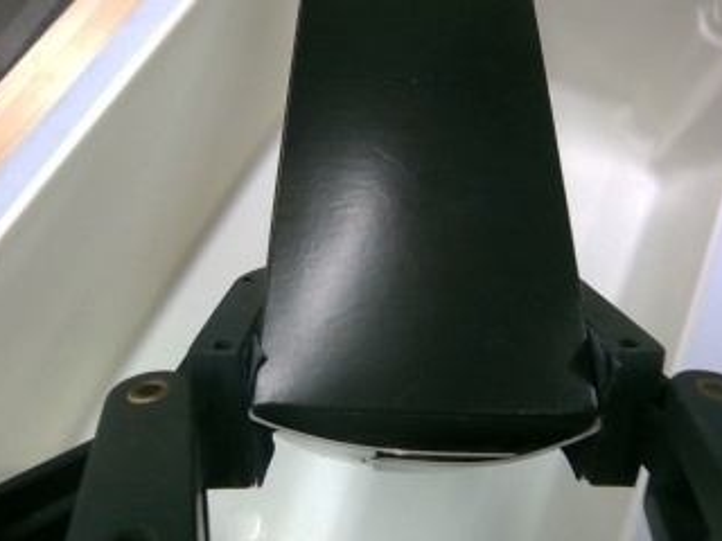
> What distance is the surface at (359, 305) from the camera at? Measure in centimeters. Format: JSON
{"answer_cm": 8.0}
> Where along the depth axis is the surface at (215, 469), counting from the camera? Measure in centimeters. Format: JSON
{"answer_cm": 7.9}
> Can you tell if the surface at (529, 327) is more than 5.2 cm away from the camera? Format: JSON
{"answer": true}
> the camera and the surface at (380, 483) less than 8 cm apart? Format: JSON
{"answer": false}
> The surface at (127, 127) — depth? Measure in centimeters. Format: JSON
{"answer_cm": 17.1}
